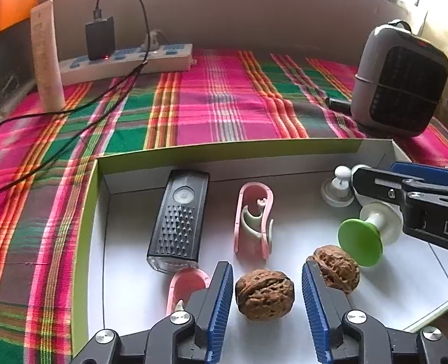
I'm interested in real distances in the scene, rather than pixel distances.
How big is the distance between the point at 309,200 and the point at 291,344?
0.10 metres

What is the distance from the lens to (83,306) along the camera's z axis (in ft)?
0.31

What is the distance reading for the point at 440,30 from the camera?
401 mm

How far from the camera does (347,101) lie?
29.7 centimetres

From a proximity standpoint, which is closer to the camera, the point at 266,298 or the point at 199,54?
the point at 266,298

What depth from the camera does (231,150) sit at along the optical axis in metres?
0.17

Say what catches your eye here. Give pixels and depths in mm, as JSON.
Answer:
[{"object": "small white knob", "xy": [337, 187], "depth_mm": 165}, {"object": "black bike light", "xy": [180, 220], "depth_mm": 136}, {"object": "brown walnut", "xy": [264, 294], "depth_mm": 106}, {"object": "white tray", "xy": [225, 153], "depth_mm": 173}]

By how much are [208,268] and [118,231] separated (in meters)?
0.06

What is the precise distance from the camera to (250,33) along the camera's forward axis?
0.47 m

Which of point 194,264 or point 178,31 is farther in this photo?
point 178,31

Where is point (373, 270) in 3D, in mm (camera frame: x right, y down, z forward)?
(96, 57, 138)

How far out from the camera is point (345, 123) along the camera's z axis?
273 mm

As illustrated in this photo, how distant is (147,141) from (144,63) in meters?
0.17

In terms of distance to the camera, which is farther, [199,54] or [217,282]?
[199,54]

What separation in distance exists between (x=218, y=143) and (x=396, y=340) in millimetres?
146

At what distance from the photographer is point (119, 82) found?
318 millimetres

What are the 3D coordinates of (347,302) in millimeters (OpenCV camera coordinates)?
(45, 45, 79)

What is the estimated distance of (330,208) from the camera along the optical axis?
0.572ft
